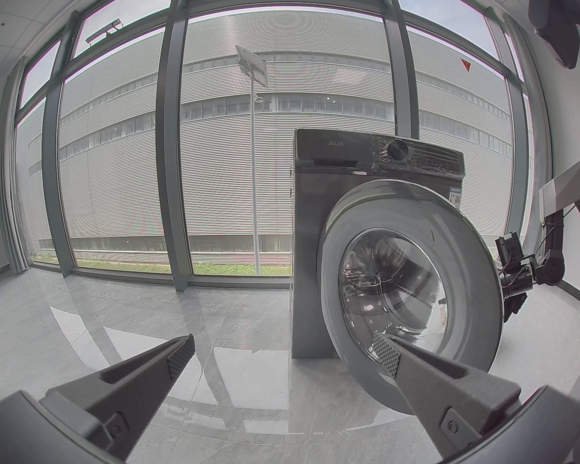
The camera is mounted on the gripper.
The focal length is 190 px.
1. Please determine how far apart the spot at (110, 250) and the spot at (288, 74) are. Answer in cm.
~189.0 cm
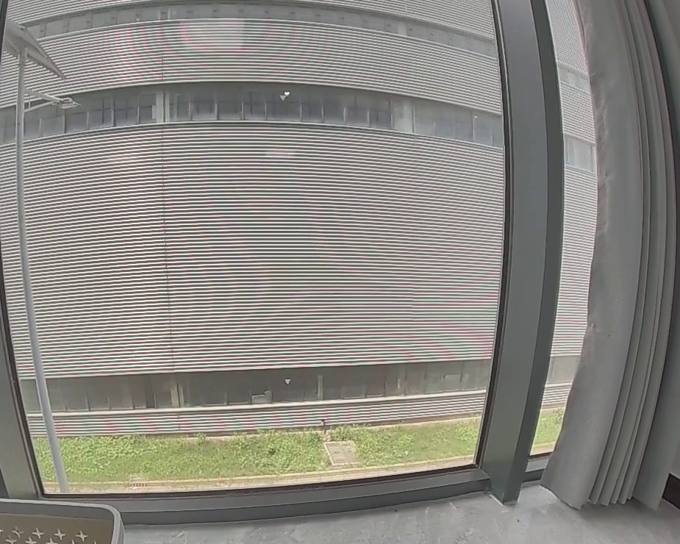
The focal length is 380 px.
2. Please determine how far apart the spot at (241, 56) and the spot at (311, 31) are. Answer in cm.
~19.7 cm
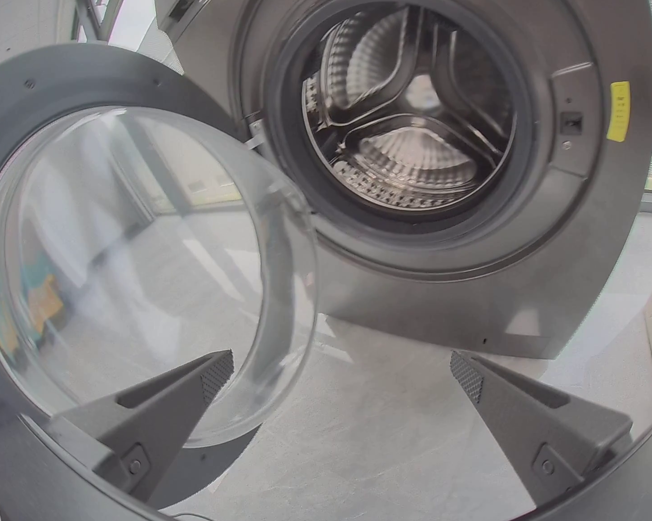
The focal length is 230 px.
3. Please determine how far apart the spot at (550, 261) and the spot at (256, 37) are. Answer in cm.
~44.7 cm
